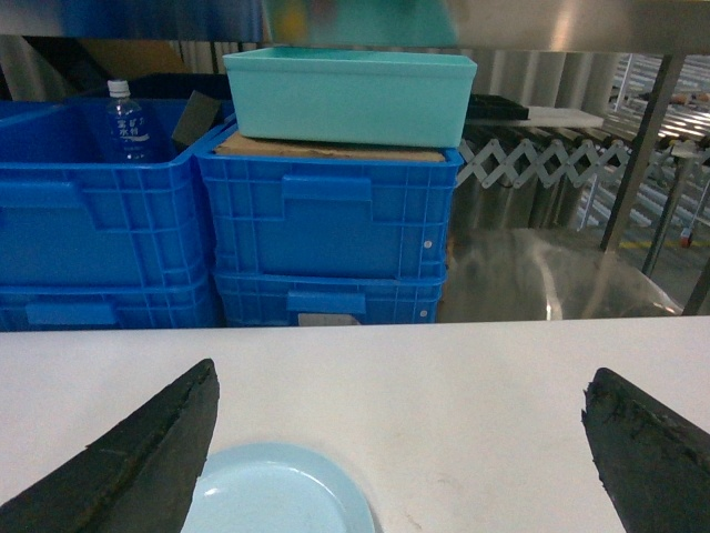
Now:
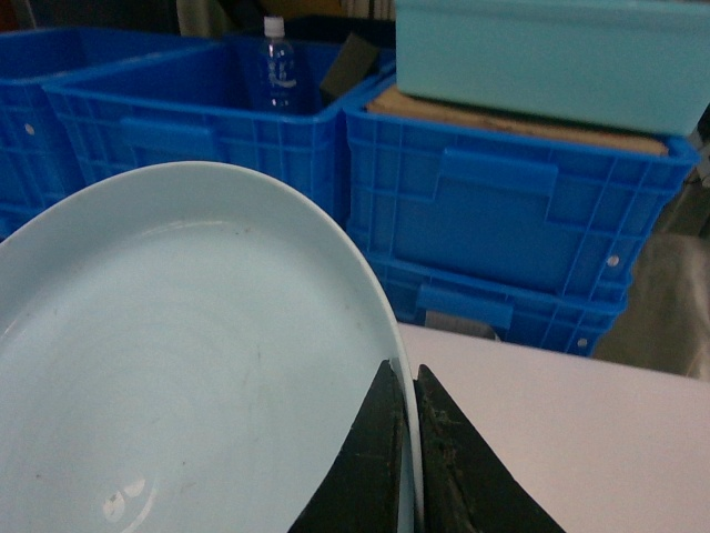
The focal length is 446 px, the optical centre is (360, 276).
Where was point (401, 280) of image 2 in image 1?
[270, 291]
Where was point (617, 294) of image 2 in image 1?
[437, 269]
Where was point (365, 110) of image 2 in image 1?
[214, 153]
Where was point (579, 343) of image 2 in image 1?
[421, 314]
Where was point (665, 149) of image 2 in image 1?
[442, 157]
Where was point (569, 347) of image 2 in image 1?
[414, 318]
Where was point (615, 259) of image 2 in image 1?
[428, 242]
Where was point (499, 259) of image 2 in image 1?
[346, 258]
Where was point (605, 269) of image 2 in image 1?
[423, 251]
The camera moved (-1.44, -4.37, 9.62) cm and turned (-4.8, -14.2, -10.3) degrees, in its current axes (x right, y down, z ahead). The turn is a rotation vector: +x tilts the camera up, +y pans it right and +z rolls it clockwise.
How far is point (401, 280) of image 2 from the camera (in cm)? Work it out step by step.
In image 1: (270, 291)
Lens distortion: small
Corrected for the turn = (270, 291) rotated by (4.8, 14.2, 10.3) degrees = (383, 247)
Disparity in y = 247 - 280 = -33 px
Pixels from centre = 247 - 276 = -29 px
Depth = (focal length × move down - pixels from centre × move ahead) / disparity = (446 × (-4.37) - (-29) × 9.62) / (-33) = (-1949.02 - (-278.98)) / (-33) = -1670.04 / (-33) = 50.6 cm
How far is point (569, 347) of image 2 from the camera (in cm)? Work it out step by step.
In image 1: (414, 318)
Lens distortion: small
Corrected for the turn = (414, 318) rotated by (4.8, 14.2, 10.3) degrees = (525, 302)
Disparity in y = 302 - 347 = -45 px
Pixels from centre = 302 - 276 = 26 px
Depth = (focal length × move down - pixels from centre × move ahead) / disparity = (446 × (-4.37) - 26 × 9.62) / (-45) = (-1949.02 - 250.12) / (-45) = -2199.14 / (-45) = 48.9 cm
